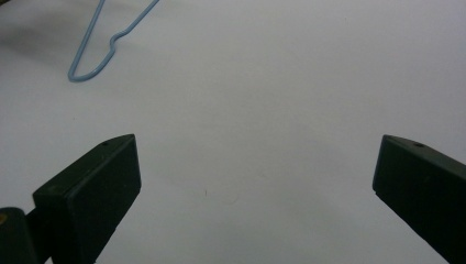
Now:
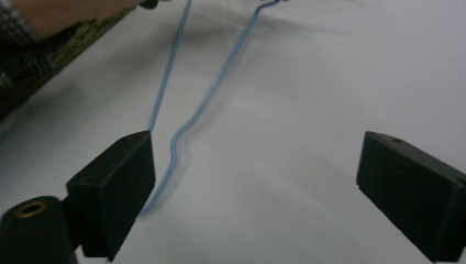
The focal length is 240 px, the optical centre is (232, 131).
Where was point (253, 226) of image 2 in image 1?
[164, 88]
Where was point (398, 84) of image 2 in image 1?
[260, 10]
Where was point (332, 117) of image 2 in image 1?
[219, 28]
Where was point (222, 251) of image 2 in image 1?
[142, 104]
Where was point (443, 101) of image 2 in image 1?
[284, 17]
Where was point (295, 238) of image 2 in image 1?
[192, 89]
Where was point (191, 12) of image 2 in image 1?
out of view
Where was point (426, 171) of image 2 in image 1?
on the gripper
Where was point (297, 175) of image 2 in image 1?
[195, 59]
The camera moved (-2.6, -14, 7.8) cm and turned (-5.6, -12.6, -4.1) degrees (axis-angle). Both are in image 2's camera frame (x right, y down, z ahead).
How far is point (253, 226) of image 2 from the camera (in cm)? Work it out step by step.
Match in image 1: (164, 88)
Lens distortion: small
Corrected for the turn = (164, 88) rotated by (5.6, 12.6, 4.1) degrees = (222, 62)
Disparity in y = 62 - 226 = -164 px
Pixels from centre = 62 - 131 = -69 px
Depth = (focal length × move down - pixels from centre × move ahead) / disparity = (240 × (-14) - (-69) × 7.8) / (-164) = (-3360 - (-538.2)) / (-164) = -2821.8 / (-164) = 17.2 cm
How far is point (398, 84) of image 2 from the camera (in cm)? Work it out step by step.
Match in image 1: (260, 10)
Lens distortion: small
Corrected for the turn = (260, 10) rotated by (5.6, 12.6, 4.1) degrees = (330, -25)
Disparity in y = -25 - 84 = -109 px
Pixels from centre = -25 - 131 = -156 px
Depth = (focal length × move down - pixels from centre × move ahead) / disparity = (240 × (-14) - (-156) × 7.8) / (-109) = (-3360 - (-1216.8)) / (-109) = -2143.2 / (-109) = 19.7 cm
